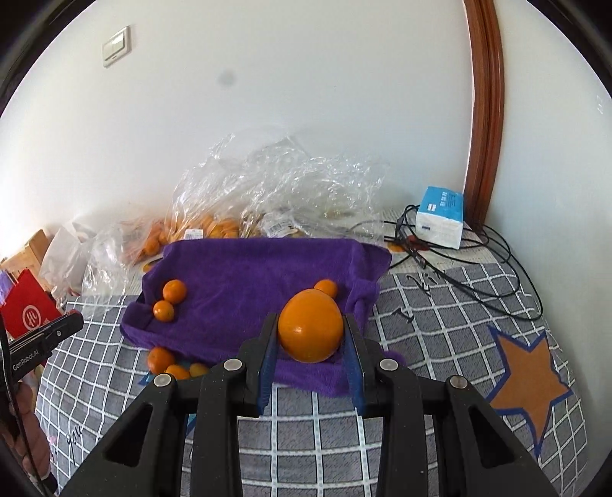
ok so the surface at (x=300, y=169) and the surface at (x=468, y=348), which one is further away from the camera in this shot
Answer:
The surface at (x=300, y=169).
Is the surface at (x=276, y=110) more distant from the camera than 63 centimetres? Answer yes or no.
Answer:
No.
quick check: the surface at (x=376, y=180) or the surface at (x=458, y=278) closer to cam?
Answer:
The surface at (x=458, y=278).
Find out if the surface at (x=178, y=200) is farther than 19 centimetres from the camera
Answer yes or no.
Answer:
Yes.
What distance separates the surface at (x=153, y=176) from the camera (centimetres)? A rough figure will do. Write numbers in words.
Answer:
Forty-four centimetres.
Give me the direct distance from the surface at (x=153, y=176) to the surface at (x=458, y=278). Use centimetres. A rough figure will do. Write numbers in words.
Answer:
Sixty-five centimetres.
